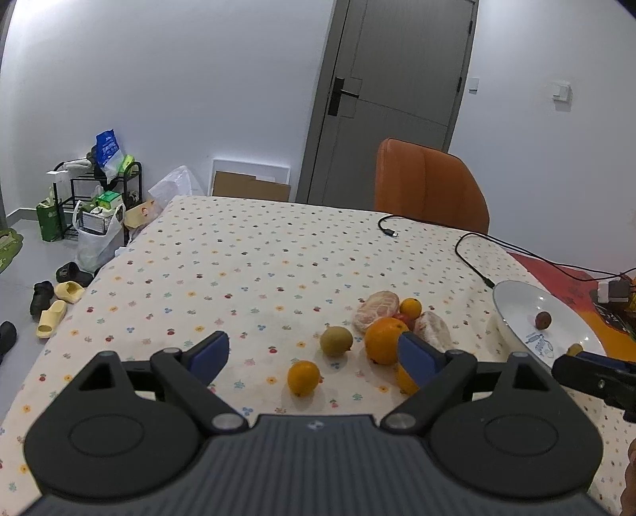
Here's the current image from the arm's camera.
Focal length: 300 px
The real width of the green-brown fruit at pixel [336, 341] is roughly 2.7 cm.
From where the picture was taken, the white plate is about 34.5 cm away.
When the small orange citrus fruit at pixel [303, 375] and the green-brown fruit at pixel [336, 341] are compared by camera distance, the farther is the green-brown fruit.
